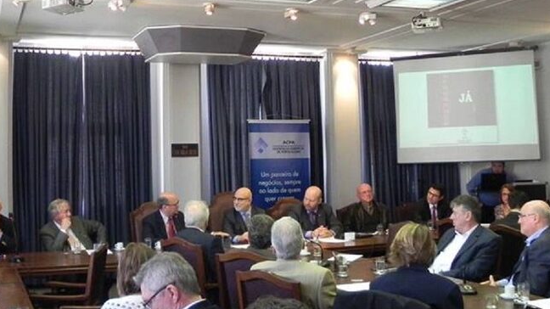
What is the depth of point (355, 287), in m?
4.094
